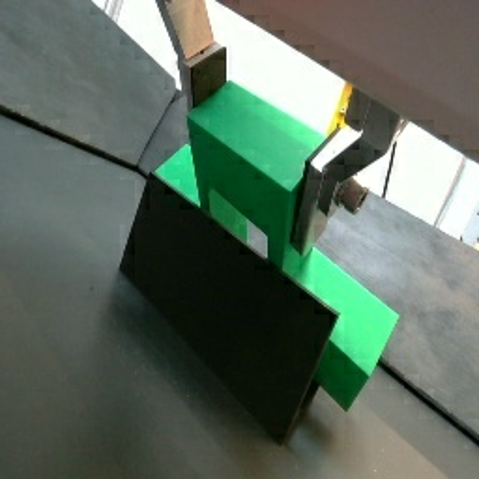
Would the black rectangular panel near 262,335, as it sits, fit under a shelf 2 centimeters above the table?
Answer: No
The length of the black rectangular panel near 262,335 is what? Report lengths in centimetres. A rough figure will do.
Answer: 12 centimeters
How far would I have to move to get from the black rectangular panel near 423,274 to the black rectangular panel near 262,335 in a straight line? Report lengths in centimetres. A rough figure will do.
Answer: 32 centimeters
